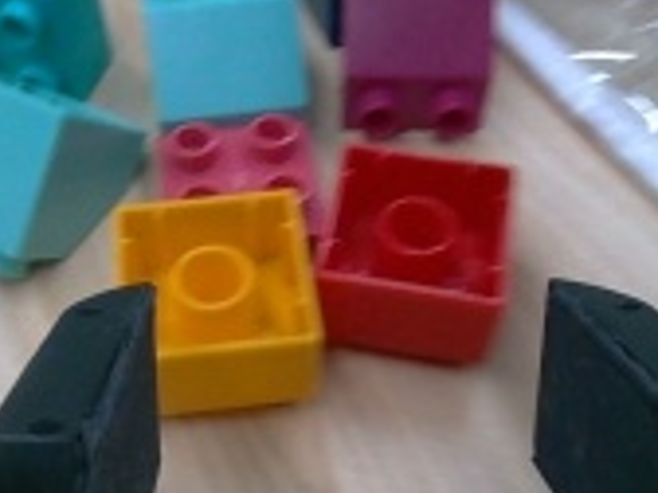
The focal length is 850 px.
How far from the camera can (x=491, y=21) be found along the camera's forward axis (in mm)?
180

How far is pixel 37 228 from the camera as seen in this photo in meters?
0.155

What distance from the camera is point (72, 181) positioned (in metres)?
0.160

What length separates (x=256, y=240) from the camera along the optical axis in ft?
0.493

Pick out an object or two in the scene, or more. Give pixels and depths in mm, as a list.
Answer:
- magenta brick (417, 9): 179 mm
- pale blue brick (225, 33): 176 mm
- yellow brick (221, 299): 145 mm
- light turquoise brick (13, 162): 152 mm
- red brick (413, 248): 158 mm
- pink brick (236, 158): 174 mm

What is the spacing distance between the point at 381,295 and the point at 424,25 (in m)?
0.065

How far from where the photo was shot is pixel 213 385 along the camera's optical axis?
13.8cm

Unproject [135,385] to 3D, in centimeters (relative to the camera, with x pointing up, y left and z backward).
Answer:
(-1.4, 2.0, -8.5)

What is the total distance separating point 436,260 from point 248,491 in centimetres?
5.1

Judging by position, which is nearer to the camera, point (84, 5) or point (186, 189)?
point (186, 189)

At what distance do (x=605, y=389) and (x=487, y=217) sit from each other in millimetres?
75

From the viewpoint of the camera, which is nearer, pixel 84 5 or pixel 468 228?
pixel 468 228

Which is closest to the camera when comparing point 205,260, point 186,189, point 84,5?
point 205,260

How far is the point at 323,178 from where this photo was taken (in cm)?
18.5

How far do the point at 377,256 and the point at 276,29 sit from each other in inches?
2.24

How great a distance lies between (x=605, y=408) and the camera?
3.39 inches

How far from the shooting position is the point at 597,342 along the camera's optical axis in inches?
3.47

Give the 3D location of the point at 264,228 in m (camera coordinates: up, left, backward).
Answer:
(0.003, 0.012, -0.150)
